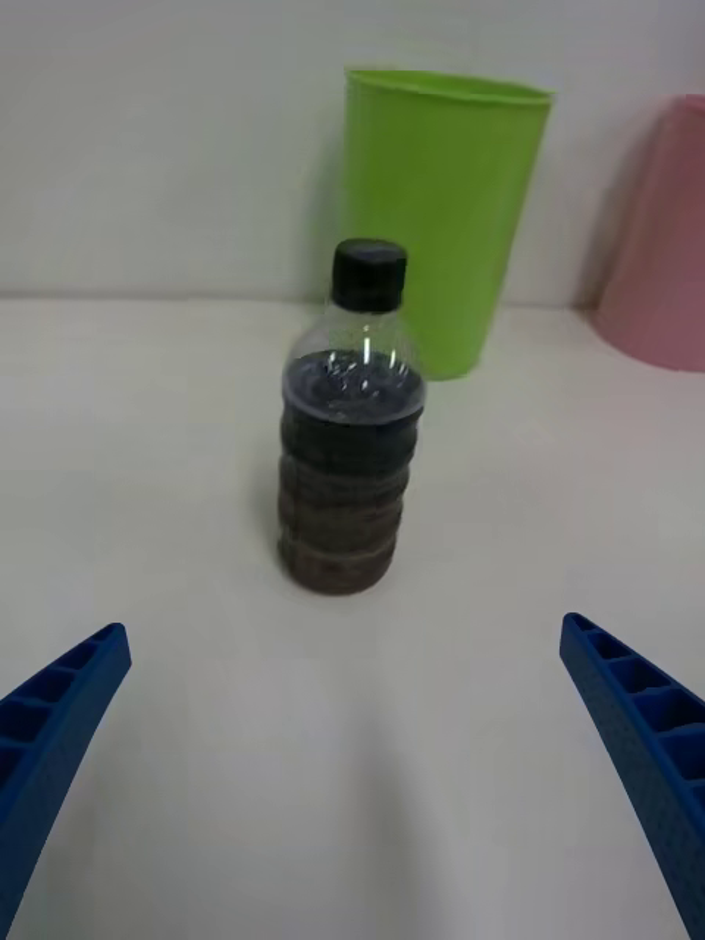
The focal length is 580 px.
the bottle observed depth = 249 mm
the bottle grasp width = 63 mm
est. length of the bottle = 180 mm
